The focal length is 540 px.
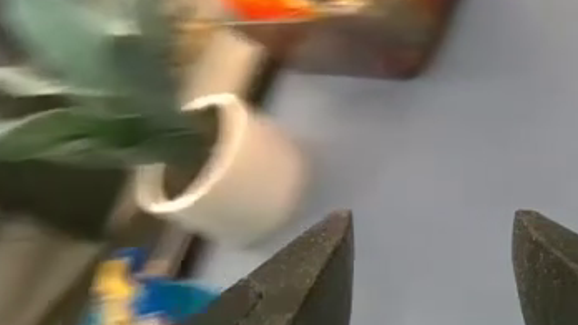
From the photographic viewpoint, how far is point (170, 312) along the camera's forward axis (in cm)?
34.9

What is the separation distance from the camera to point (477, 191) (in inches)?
12.00

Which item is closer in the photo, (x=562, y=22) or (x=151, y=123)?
(x=562, y=22)

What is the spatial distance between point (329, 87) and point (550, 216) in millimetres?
238

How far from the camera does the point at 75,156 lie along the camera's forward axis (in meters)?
0.36

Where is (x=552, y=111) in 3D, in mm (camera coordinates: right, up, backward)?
(153, 29, -292)

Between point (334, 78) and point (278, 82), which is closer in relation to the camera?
point (334, 78)

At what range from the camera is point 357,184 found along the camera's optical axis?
380 mm

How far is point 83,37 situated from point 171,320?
0.666 feet

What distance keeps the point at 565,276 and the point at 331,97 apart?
15.06 inches

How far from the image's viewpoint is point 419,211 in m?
0.33

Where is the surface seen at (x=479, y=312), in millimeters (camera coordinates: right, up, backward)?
(99, -78, -270)

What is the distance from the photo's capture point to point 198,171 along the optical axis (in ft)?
1.34

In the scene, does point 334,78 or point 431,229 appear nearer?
point 431,229

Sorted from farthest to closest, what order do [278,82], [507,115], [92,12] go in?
[278,82] > [92,12] > [507,115]

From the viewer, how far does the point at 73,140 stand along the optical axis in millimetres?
349

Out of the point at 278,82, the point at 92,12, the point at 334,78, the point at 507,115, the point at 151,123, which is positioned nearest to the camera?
the point at 507,115

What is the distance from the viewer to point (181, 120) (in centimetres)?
38.9

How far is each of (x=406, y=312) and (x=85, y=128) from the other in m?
0.22

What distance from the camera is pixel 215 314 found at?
0.224 ft

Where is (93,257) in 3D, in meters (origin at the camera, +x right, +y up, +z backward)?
(-0.821, -0.408, -2.512)

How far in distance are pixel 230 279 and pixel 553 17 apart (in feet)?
0.99

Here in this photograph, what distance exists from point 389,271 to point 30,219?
2356 millimetres
